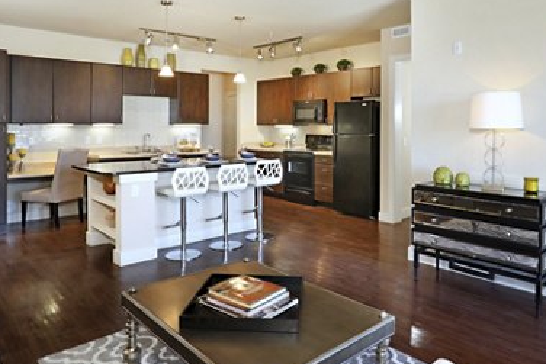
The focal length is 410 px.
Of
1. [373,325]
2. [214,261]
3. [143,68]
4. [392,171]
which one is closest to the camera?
[373,325]

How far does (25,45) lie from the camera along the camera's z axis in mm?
5701

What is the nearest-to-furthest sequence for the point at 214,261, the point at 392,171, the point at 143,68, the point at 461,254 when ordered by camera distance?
the point at 461,254
the point at 214,261
the point at 392,171
the point at 143,68

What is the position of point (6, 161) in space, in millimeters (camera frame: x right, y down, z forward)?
(-3343, -272, 5191)

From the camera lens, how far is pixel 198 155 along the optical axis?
21.9 feet

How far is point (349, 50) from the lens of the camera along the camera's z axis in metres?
6.79

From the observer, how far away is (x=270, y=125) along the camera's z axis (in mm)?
8077

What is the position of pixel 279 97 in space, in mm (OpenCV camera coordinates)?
(128, -1615, 7625)

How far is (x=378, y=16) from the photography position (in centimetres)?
481

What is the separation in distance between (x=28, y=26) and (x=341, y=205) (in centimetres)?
520

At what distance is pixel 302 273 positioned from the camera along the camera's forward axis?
381 cm

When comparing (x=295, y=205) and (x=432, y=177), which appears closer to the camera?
(x=432, y=177)

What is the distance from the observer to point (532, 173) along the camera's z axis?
3.34m

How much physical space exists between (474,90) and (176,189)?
115 inches

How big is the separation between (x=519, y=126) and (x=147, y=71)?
5496 millimetres

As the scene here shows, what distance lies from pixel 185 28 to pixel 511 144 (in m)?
4.26

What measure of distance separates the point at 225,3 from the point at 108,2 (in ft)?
4.22

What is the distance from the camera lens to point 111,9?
4.61 metres

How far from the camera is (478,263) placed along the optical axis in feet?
11.0

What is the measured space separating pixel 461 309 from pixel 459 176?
110cm

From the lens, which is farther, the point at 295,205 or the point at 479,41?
the point at 295,205

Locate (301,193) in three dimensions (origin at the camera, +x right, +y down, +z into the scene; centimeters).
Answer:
(49, 18, 706)

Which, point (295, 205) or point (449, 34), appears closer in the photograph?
point (449, 34)
